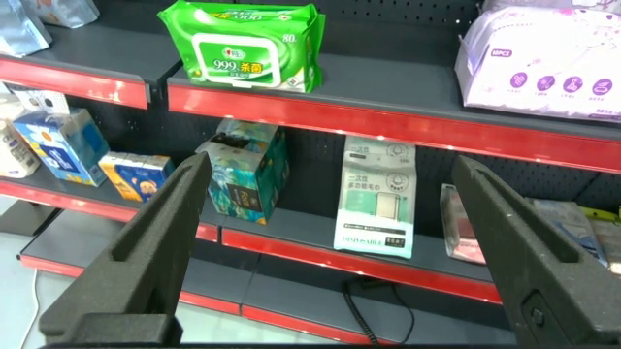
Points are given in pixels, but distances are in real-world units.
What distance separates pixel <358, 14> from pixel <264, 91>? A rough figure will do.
302 mm

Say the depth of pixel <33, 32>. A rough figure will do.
502 mm

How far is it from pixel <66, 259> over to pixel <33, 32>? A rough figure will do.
785 mm

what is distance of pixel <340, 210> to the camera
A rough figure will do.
710 mm

